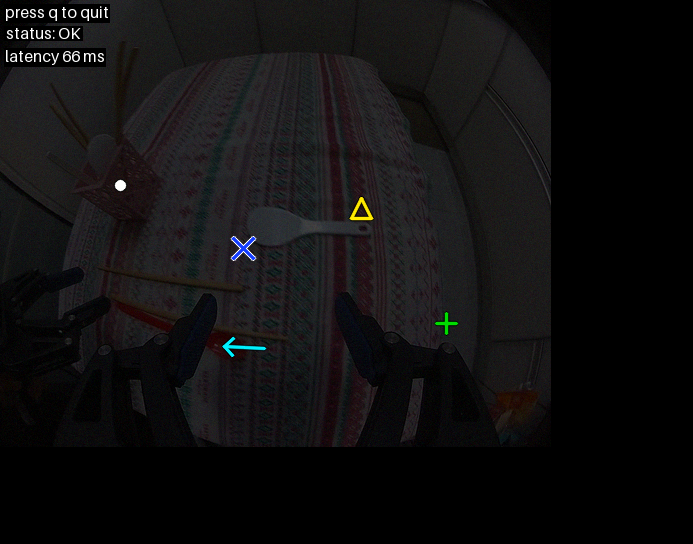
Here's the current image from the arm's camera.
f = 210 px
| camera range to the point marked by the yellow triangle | 233 millimetres |
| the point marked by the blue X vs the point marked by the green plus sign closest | the point marked by the blue X |
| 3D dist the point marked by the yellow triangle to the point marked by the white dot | 284 millimetres |
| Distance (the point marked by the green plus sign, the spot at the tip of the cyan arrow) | 626 millimetres |
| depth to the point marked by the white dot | 191 millimetres |
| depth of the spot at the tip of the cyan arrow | 189 millimetres |
